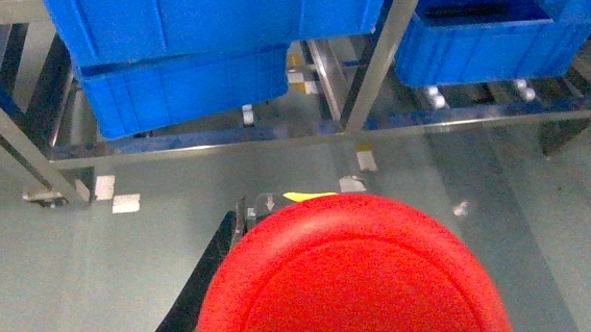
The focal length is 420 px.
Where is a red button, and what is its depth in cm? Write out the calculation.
Location: (356, 292)
Opposite edges: (211, 283), (493, 283)
Size in the image = 493 − 211 = 282 px
Physical size ≈ 4.2 cm
Depth = focal length × physical size / size in the image = 420 × 4.2 / 282 = 6.3 cm
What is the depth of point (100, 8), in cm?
36.9
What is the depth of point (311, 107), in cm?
124.5
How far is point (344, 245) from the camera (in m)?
0.06
